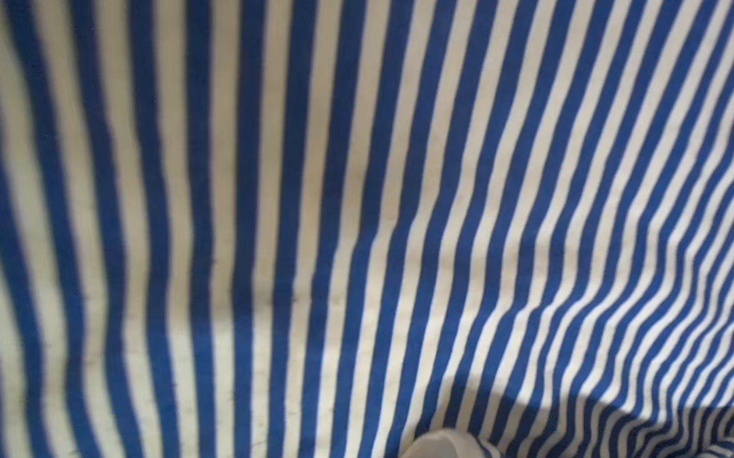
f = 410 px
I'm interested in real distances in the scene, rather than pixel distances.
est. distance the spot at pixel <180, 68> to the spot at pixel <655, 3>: 4.5 inches
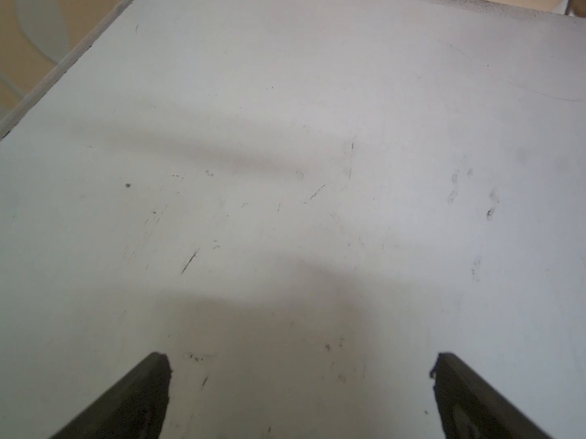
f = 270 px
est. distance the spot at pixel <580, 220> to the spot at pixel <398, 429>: 6.6 inches
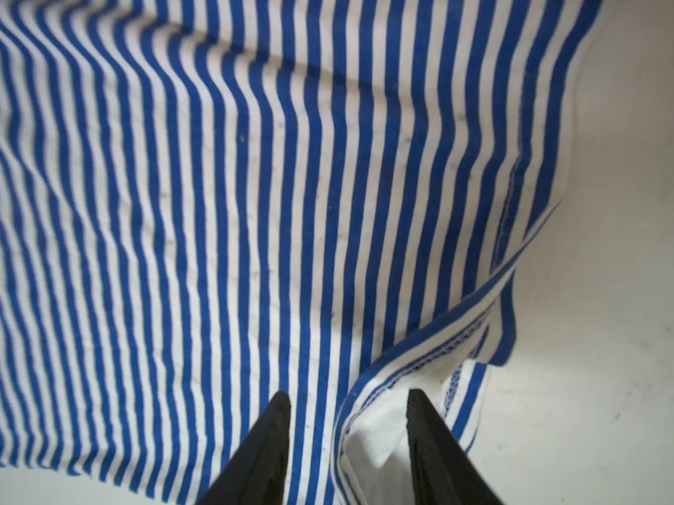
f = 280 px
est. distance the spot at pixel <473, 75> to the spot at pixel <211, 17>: 3.6 inches
